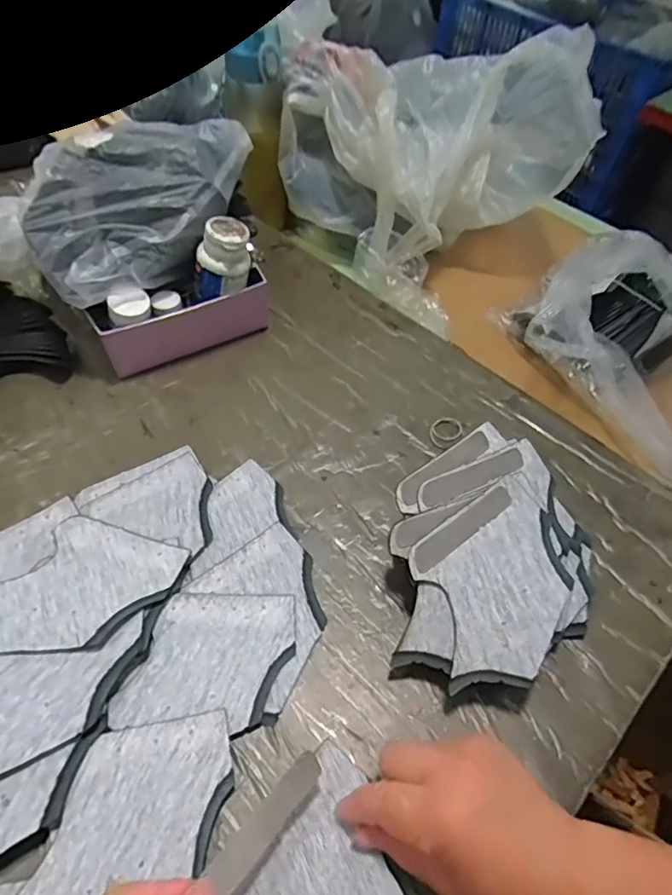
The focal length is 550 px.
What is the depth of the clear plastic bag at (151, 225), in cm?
49.7
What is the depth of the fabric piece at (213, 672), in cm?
37.6
